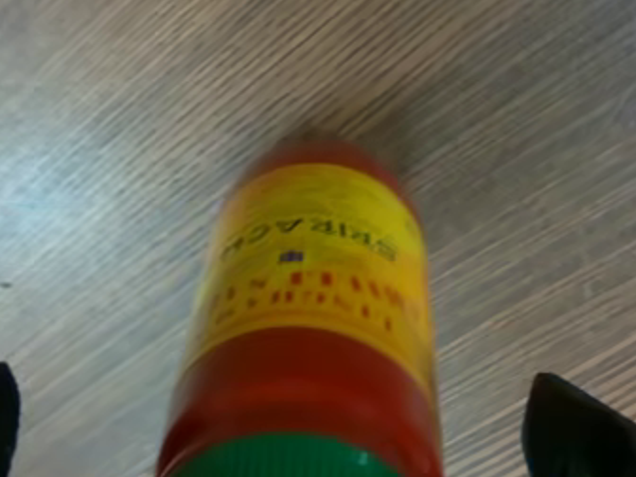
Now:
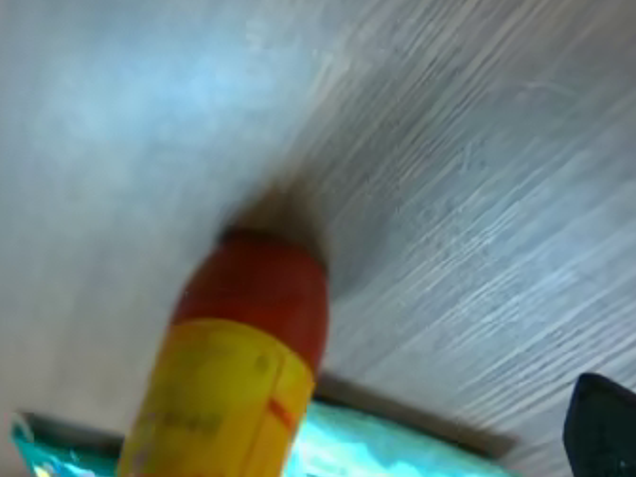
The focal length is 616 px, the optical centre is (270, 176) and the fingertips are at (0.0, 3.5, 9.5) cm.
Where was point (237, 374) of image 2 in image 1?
[394, 223]
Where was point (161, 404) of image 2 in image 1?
[301, 215]
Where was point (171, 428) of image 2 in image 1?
[332, 236]
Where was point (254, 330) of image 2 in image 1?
[389, 196]
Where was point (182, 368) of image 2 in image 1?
[319, 194]
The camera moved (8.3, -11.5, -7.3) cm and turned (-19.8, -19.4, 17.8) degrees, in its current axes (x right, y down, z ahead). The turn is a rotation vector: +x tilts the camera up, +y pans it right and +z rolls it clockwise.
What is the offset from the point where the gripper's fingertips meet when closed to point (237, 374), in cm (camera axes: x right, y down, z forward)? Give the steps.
Match in image 1: (394, 223)
Lens distortion: small
Without the rotation = (394, 223) rotated by (19.8, 19.4, -17.8) degrees = (622, -89)
Disparity in y = -89 - 374 = -463 px
Pixels from centre = -89 - 176 = -265 px
Depth = (focal length * move down - pixels from centre * move ahead) / disparity = (616 * (-11.5) - (-265) * (-7.3)) / (-463) = (-7084 - 1934.5) / (-463) = -9018.5 / (-463) = 19.5 cm
Right of the camera = (x - centre x) * depth / focal length = (237 - 270) * 19.5 / 616 = -1.0 cm
Down from the camera = (y - centre y) * depth / focal length = (374 - 176) * 19.5 / 616 = 6.3 cm
From the fingertips = (right, down, depth) - fingertips = (-1.0, 6.3, 19.5) - (0.0, 3.5, 9.5) = (-1.0, 2.8, 10.0) cm
If I closed now, would that point be between the fingertips? no
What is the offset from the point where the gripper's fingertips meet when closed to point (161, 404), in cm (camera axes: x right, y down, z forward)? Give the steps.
Match in image 1: (301, 215)
Lens distortion: small
Without the rotation = (301, 215) rotated by (19.8, 19.4, -17.8) degrees = (503, -56)
Disparity in y = -56 - 404 = -460 px
Pixels from centre = -56 - 176 = -232 px
Depth = (focal length * move down - pixels from centre * move ahead) / disparity = (616 * (-11.5) - (-232) * (-7.3)) / (-460) = (-7084 - 1693.6) / (-460) = -8777.6 / (-460) = 19.1 cm
Right of the camera = (x - centre x) * depth / focal length = (161 - 270) * 19.1 / 616 = -3.4 cm
Down from the camera = (y - centre y) * depth / focal length = (404 - 176) * 19.1 / 616 = 7.1 cm
From the fingertips = (right, down, depth) - fingertips = (-3.4, 7.1, 19.1) - (0.0, 3.5, 9.5) = (-3.4, 3.6, 9.6) cm
If I closed now, would that point be between the fingertips? no
